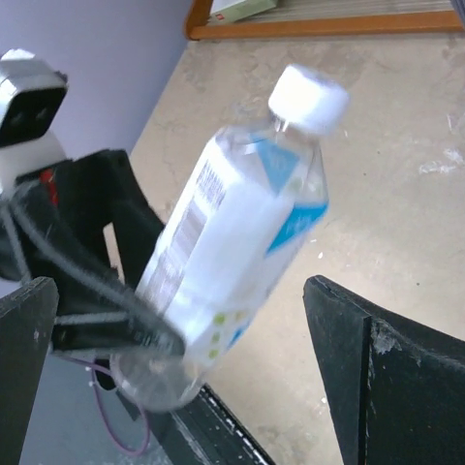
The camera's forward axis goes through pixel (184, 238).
**Locate the bottle relative to the gripper fingertips. Express the answer as x, y, z in cm on the camera axes x right, y down, z forward.**
(2.9, -2.9, 2.2)

